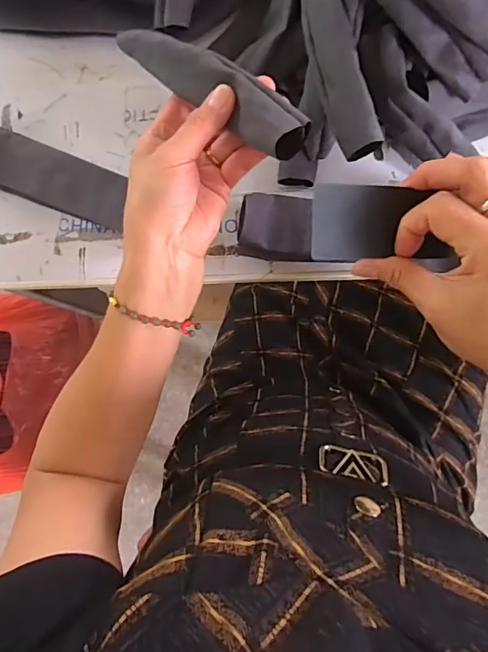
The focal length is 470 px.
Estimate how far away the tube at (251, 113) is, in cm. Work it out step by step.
Opposite edges: (128, 30), (301, 149)
True size ≈ 14.5 cm
Size in the image = √((301 − 128)² + (149 − 30)²) = 210 px
Distance = focal length × true size ÷ size in the image = 470 × 14.5 ÷ 210 = 32.5 cm
